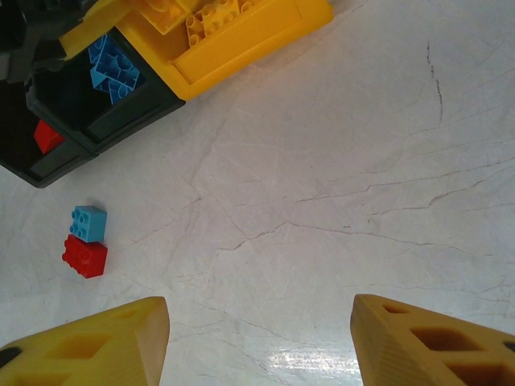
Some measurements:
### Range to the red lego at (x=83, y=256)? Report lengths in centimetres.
About 33.0 cm

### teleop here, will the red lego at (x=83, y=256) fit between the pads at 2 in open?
Yes

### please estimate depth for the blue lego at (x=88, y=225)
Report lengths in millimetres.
About 327 mm

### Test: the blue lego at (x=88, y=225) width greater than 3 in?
No

